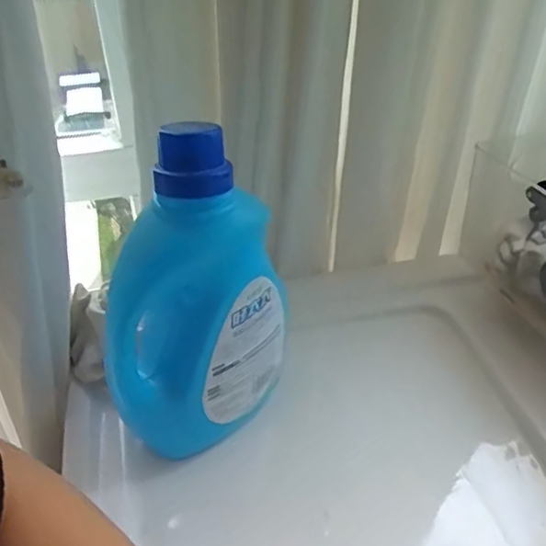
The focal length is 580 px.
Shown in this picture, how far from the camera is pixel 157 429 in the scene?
1.719ft

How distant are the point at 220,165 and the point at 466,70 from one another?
32.5 centimetres

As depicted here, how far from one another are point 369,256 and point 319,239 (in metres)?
0.08

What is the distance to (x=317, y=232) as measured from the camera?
0.69 metres

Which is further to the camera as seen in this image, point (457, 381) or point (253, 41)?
point (457, 381)

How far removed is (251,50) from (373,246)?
317 millimetres

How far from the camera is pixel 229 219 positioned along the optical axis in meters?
0.43

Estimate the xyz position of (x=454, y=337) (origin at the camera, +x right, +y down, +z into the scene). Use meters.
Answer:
(0.217, 0.077, 0.691)

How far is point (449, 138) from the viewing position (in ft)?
2.12

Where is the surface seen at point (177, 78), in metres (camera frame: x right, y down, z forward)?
(-0.081, -0.165, 0.491)

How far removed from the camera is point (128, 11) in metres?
0.42

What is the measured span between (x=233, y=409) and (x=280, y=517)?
0.22 m

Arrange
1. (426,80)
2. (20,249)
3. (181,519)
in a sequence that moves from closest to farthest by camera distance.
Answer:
(20,249) < (426,80) < (181,519)

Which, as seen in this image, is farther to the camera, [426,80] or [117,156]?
[117,156]

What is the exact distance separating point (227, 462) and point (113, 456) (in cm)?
13.0

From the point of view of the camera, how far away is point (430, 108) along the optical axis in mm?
615

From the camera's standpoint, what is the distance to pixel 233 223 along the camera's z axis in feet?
1.41

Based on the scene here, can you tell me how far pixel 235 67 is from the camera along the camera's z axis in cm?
52.2

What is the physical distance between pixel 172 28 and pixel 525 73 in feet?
1.25

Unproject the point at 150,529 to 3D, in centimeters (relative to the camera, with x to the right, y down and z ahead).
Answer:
(-13.4, 28.1, 63.2)

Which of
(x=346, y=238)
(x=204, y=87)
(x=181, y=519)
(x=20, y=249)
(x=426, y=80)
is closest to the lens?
(x=20, y=249)

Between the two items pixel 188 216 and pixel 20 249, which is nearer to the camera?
pixel 188 216

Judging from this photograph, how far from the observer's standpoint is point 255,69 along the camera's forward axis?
1.691 feet
